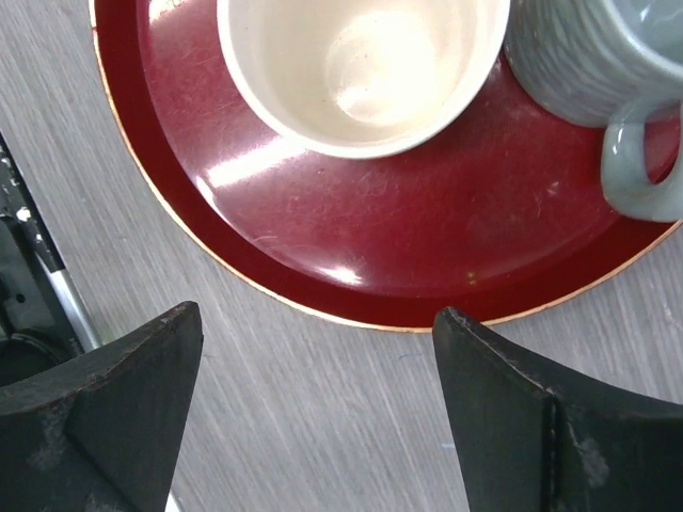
My fingers vs the pale green cup located at 567,59: how far apart, left to right? Give it in millimeters. No need to be exact.
Answer: 90 mm to the right
what's the forward distance to the grey-blue cup located at 647,64 from the fingertips along the gripper's axis
Give it in millimeters. No need to be exact.
Answer: Roughly 50 mm
Relative to the hand, does the grey-blue cup located at 647,64 fall on the left or right?
Answer: Right
What's the along-axis gap between the gripper tips and the pale green cup located at 567,59? Give it in millimeters. No need to be exact.
Answer: Roughly 79 mm
